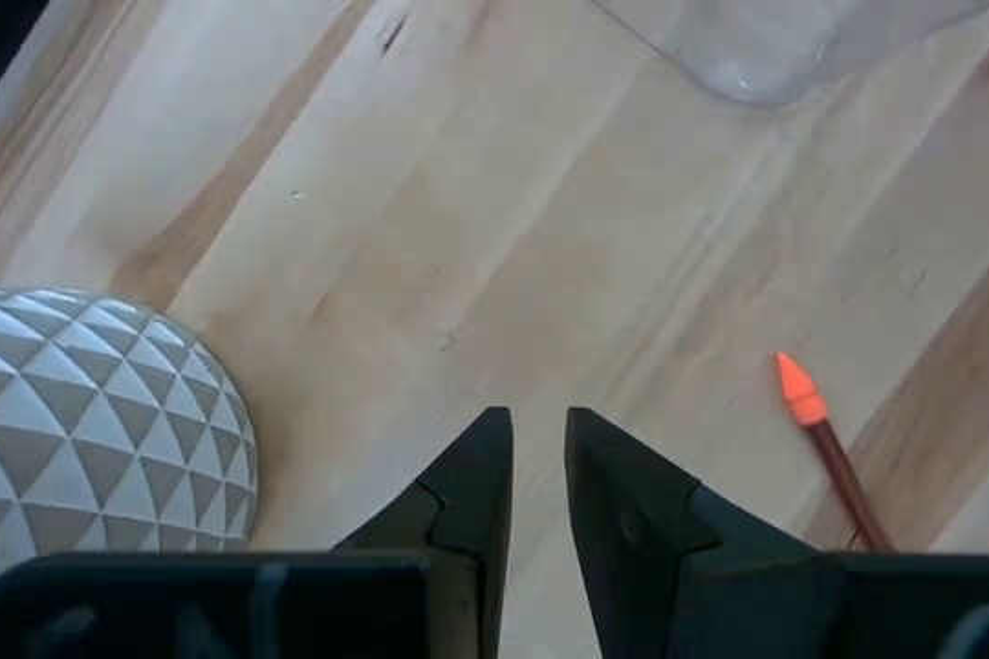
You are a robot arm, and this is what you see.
The distance between the camera and the plant pot near [70, 421] comes out to 12.6 cm.
Relative to the gripper, the plant pot near [70, 421] is on the left.
